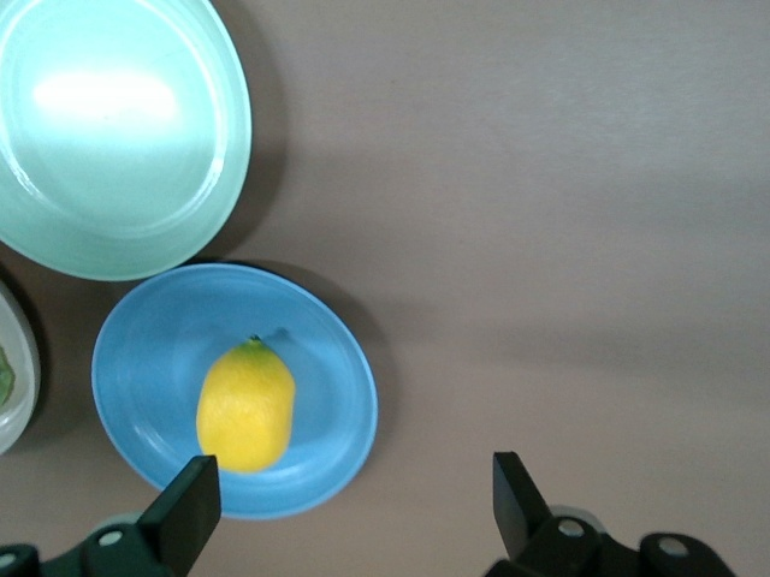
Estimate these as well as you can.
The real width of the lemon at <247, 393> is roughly 6 cm.
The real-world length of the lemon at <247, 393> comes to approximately 9 cm.
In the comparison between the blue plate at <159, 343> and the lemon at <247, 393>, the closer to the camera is the lemon.
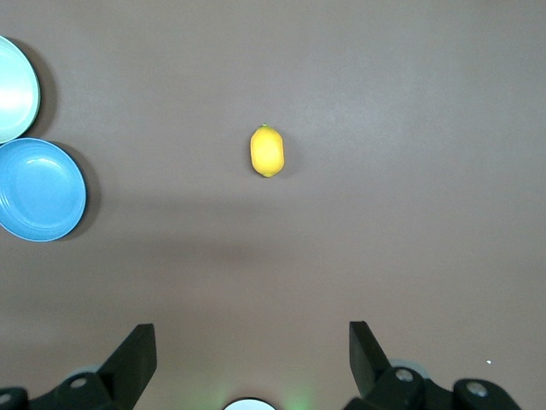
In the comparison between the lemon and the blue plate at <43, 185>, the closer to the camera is the lemon.
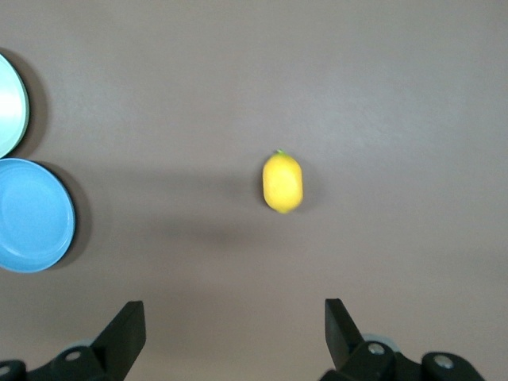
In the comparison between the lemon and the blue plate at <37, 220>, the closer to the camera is the lemon.
